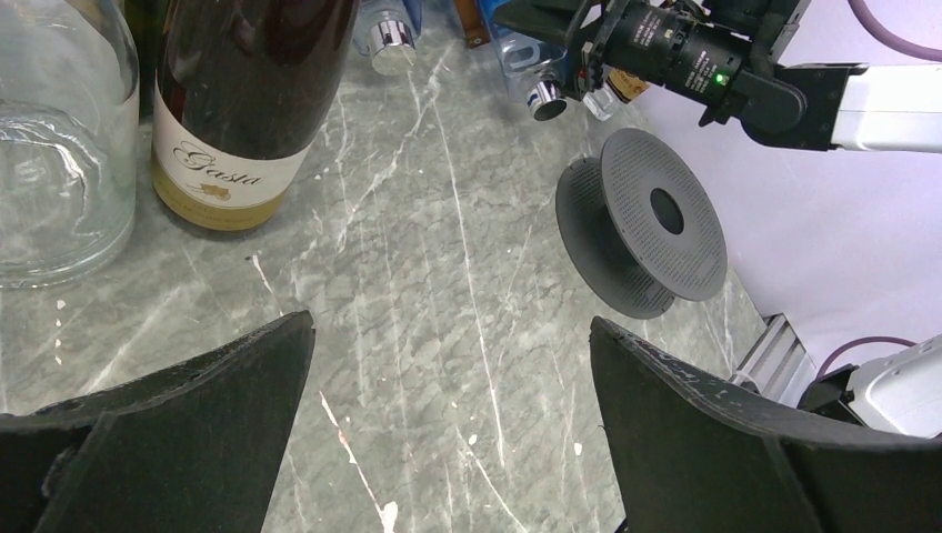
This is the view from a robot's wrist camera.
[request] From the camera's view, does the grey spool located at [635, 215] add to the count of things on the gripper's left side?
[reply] no
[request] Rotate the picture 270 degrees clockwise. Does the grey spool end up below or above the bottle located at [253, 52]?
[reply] above
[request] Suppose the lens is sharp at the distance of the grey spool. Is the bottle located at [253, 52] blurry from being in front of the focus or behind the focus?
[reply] in front of the focus
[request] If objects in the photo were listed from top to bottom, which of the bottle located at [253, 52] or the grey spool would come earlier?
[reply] the bottle
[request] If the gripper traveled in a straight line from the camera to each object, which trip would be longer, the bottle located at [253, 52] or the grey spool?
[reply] the grey spool
